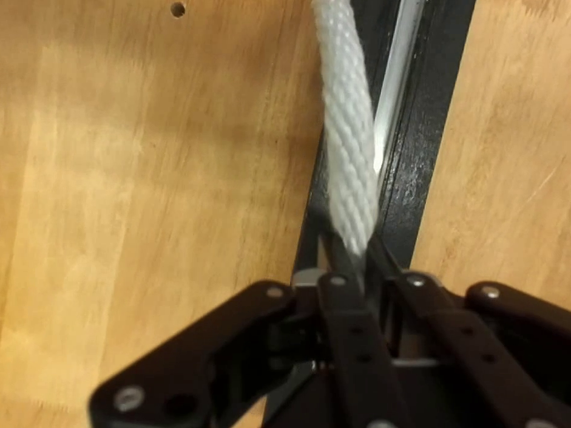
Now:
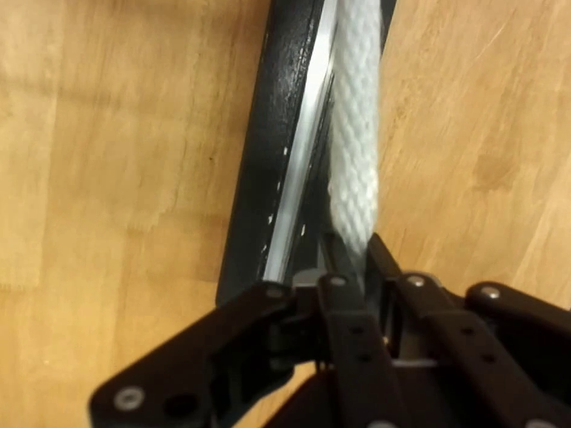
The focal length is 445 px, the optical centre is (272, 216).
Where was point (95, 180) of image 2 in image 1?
[151, 311]
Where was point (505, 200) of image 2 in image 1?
out of view
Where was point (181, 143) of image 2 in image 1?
[231, 279]
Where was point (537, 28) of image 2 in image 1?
out of view
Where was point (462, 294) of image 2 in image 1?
on the gripper
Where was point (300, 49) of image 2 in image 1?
hidden
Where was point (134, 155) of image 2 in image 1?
[188, 288]
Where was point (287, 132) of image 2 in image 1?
hidden
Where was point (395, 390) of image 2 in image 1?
on the gripper
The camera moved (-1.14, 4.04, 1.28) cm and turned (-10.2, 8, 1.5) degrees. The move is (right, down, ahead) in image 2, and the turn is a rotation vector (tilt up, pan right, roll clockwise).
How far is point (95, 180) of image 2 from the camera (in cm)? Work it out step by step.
Match in image 1: (151, 311)
Lens distortion: small
Corrected for the turn = (151, 311) rotated by (10.2, -8, -1.5) degrees = (86, 237)
Disparity in y = 237 - 180 = 57 px
Pixels from centre = 237 - 216 = 21 px
Depth = (focal length · move down - pixels from centre · move ahead) / disparity = (445 · 4.04 - 21 · 1.28) / 57 = (1797.8 - 26.88) / 57 = 1770.92 / 57 = 31.1 cm
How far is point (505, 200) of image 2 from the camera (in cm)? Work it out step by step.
Match in image 1: out of view, so can't triangulate
Estimated depth ≈ 36.2 cm
